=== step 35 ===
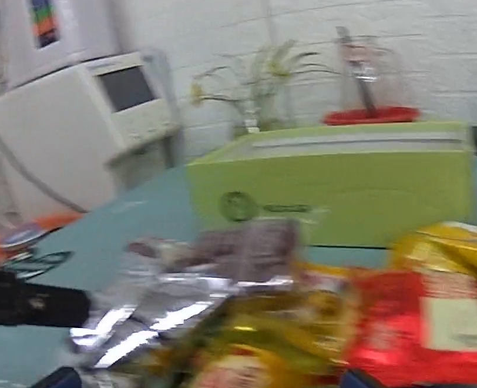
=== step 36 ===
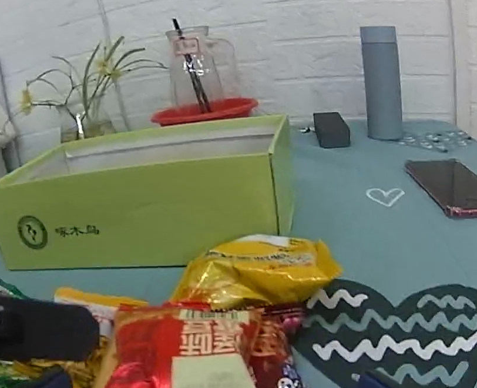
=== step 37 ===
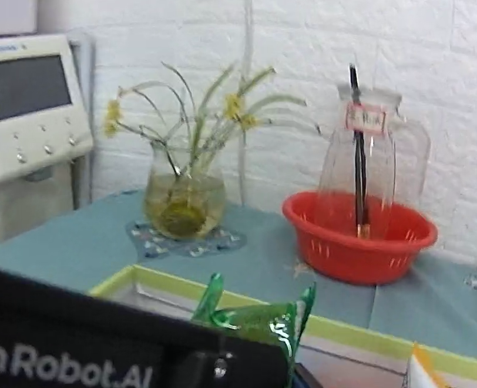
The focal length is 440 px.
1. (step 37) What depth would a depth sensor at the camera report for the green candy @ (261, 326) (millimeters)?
136 millimeters
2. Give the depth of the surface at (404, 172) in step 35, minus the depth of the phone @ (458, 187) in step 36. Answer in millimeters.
-83 millimeters
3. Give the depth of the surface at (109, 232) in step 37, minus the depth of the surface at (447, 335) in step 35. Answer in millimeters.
383 millimeters
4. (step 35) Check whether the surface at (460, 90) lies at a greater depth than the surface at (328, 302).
yes
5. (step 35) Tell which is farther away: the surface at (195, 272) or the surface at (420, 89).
the surface at (420, 89)
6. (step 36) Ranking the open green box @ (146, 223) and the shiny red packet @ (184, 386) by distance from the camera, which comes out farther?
the open green box
